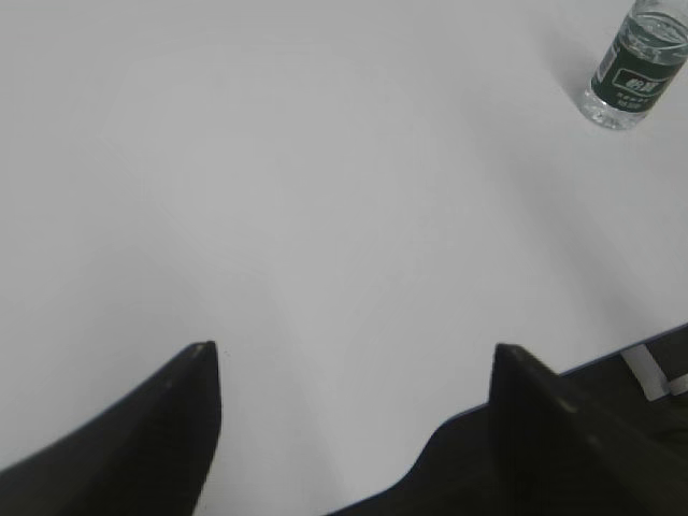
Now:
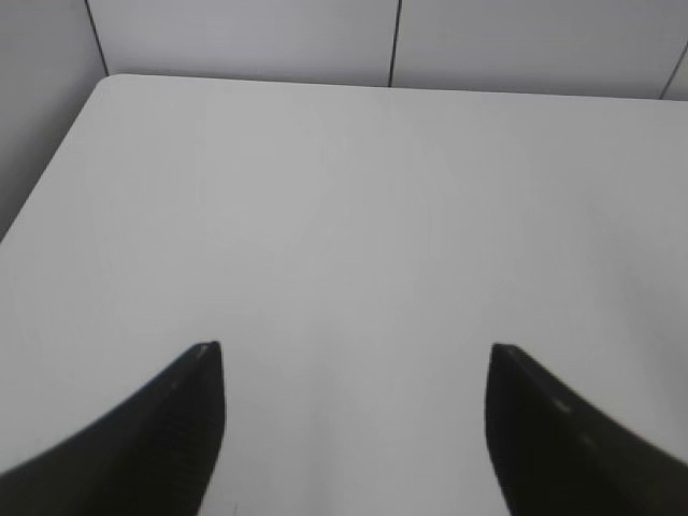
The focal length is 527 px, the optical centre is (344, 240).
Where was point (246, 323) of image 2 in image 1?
[86, 300]
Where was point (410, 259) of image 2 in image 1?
[255, 171]
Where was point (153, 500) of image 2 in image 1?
on the gripper
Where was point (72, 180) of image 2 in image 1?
out of view
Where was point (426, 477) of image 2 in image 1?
[325, 398]
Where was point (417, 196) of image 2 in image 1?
[246, 93]
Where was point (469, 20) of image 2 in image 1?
out of view
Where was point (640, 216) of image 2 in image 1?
[474, 60]
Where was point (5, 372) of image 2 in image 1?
out of view
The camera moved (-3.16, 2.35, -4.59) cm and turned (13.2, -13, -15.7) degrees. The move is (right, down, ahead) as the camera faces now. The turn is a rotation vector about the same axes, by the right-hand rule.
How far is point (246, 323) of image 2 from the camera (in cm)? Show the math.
In image 1: (86, 300)
Lens distortion: small
With the camera's turn undone = (86, 300) rotated by (-13.2, 13, 15.7) degrees = (192, 362)
Shift in x = 192 - 246 = -54 px
Pixels from centre = 192 - 344 = -152 px
Depth = (focal length × move right - pixels from centre × move ahead) / shift = (527 × (-3.16) - (-152) × (-4.59)) / (-54) = (-1665.32 - 697.68) / (-54) = -2363 / (-54) = 43.8 cm
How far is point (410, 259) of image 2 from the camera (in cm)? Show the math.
In image 1: (255, 171)
Lens distortion: small
With the camera's turn undone = (255, 171) rotated by (-13.2, 13, 15.7) degrees = (380, 287)
Shift in x = 380 - 410 = -30 px
Pixels from centre = 380 - 344 = 36 px
Depth = (focal length × move right - pixels from centre × move ahead) / shift = (527 × (-3.16) - 36 × (-4.59)) / (-30) = (-1665.32 - (-165.24)) / (-30) = -1500.08 / (-30) = 50.0 cm
